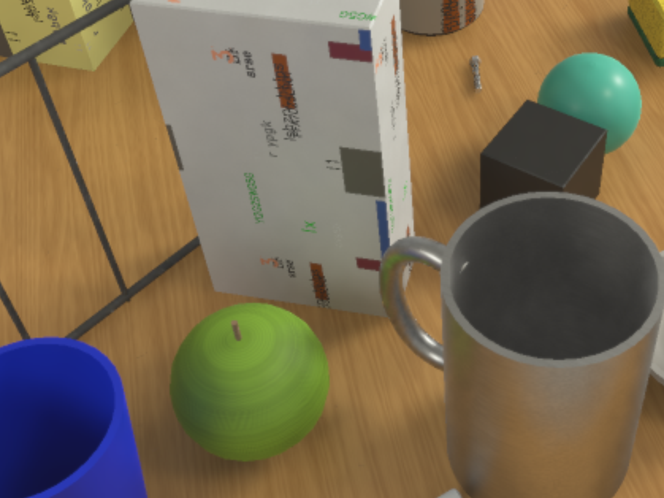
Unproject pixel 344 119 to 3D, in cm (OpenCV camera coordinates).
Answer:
(0.5, -4.9, 38.5)

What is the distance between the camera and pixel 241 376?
1.295ft

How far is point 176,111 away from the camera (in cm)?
40.9

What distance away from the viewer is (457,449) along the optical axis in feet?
1.302

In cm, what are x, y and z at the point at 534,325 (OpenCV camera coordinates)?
(8.6, 3.3, 42.3)

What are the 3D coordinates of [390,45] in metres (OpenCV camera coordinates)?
(0.022, -0.078, 0.382)

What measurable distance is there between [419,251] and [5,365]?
153 millimetres

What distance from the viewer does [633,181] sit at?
51.7 centimetres

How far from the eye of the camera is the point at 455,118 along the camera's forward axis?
563 millimetres

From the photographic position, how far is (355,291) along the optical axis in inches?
18.34

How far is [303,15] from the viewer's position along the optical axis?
1.172ft

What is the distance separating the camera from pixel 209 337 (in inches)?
16.02

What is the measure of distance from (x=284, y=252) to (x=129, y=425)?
0.120 m

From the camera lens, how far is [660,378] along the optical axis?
41.1 centimetres
